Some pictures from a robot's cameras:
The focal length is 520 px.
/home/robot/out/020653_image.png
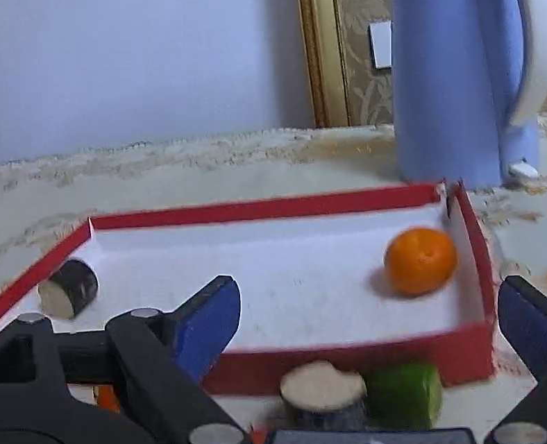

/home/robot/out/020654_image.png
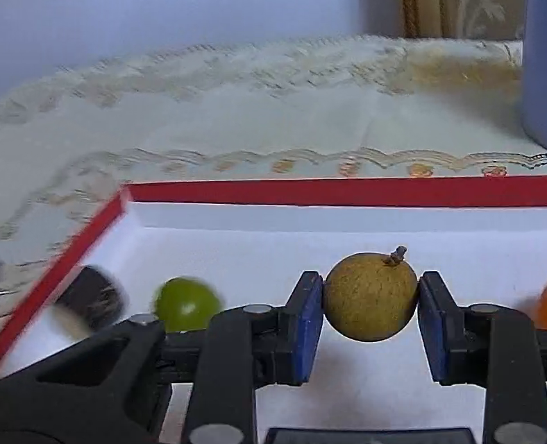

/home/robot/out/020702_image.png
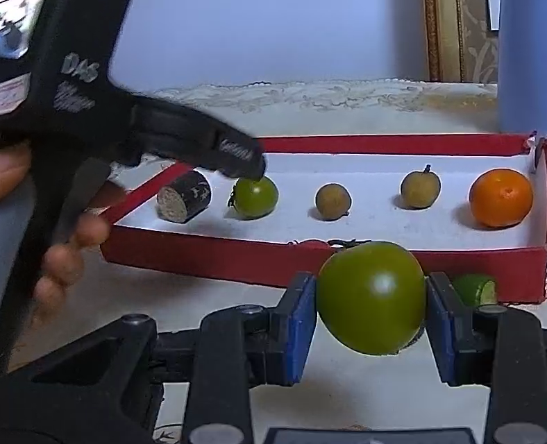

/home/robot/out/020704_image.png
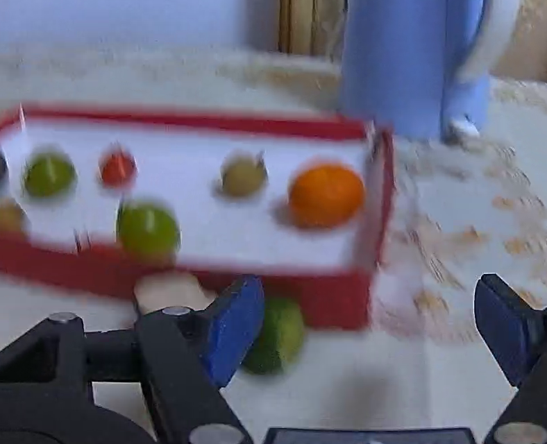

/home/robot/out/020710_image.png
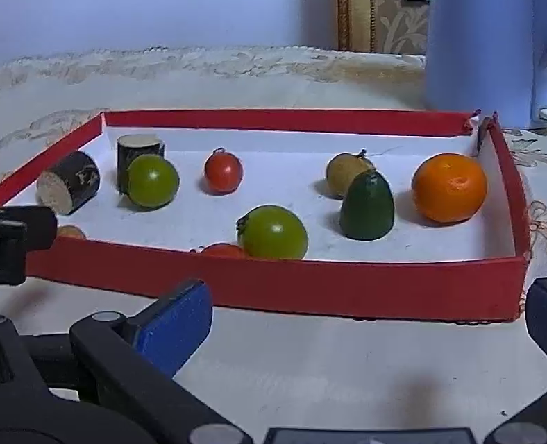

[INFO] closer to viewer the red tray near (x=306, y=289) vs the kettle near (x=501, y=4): The red tray.
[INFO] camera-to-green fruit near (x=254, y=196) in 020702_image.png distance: 16 inches.
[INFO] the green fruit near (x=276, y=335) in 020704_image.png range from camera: 8 inches.
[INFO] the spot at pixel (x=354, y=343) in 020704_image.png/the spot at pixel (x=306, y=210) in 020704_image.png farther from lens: The spot at pixel (x=306, y=210) in 020704_image.png.
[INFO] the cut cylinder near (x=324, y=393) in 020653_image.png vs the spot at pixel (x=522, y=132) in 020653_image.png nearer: The cut cylinder near (x=324, y=393) in 020653_image.png.
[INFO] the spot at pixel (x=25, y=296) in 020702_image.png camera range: 8 inches.
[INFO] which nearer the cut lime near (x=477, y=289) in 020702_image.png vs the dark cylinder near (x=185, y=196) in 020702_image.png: The cut lime.
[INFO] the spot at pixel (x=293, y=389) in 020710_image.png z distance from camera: 8 inches.
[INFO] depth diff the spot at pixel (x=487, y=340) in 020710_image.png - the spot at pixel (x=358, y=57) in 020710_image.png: -19 inches.
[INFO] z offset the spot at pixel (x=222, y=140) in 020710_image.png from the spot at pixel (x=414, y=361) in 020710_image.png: 8 inches.
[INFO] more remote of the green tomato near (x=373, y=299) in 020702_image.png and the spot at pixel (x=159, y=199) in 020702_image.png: The spot at pixel (x=159, y=199) in 020702_image.png.
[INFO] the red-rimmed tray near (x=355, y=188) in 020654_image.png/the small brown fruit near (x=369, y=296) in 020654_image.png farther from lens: The red-rimmed tray.
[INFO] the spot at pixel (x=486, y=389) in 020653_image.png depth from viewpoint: 9 inches.
